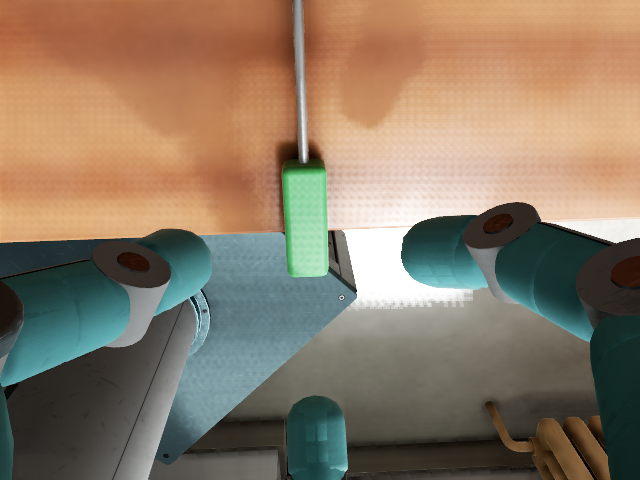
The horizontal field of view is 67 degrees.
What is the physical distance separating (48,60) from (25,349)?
137 mm

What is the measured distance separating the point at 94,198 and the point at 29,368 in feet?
0.419

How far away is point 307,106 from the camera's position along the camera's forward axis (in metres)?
0.195

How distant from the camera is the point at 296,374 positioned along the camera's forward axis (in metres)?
1.202

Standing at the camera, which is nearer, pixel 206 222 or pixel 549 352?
pixel 206 222

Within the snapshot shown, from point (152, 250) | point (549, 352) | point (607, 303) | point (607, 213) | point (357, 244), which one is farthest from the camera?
point (549, 352)

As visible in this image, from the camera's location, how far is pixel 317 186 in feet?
0.632

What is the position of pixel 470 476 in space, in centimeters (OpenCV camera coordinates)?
(38.4, 60.4, 123.6)

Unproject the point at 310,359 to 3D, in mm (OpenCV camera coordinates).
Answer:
(-23, 292, 1184)

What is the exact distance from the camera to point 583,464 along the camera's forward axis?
101.7 cm

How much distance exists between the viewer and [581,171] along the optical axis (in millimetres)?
211

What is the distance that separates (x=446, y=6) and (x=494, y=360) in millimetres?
1164

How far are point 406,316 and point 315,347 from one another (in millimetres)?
231

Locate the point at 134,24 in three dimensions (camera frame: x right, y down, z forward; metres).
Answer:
(-0.069, -0.080, 0.180)

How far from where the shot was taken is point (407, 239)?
0.149m

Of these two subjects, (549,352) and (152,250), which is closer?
(152,250)

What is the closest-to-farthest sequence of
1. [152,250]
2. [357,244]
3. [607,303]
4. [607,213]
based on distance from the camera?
[607,303] < [152,250] < [607,213] < [357,244]

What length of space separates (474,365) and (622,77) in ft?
3.666

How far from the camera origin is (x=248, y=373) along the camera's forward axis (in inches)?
32.19

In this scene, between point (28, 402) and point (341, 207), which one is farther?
point (28, 402)

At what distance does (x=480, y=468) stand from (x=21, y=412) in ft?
3.725

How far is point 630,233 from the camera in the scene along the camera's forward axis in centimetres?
107.1

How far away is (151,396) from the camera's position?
1.792ft
